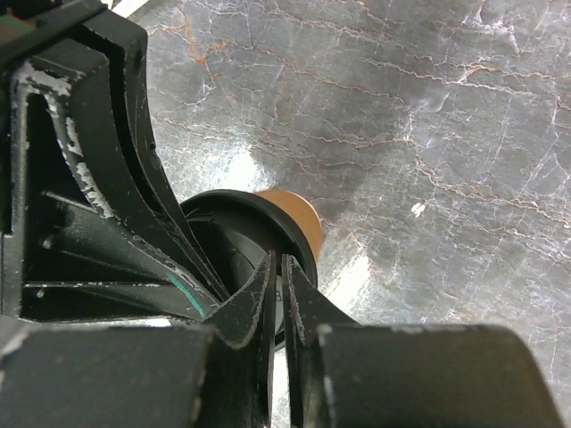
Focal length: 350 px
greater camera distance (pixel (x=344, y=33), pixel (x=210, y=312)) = pixel (x=344, y=33)
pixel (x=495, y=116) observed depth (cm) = 20.4
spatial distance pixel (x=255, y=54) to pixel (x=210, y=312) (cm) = 20.2
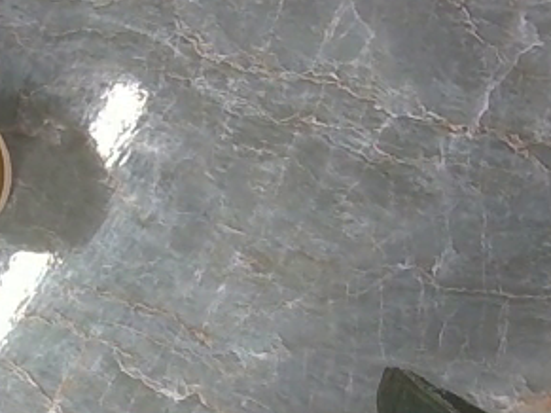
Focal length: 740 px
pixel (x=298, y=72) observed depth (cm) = 32.6
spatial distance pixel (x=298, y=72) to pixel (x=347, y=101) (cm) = 2.4
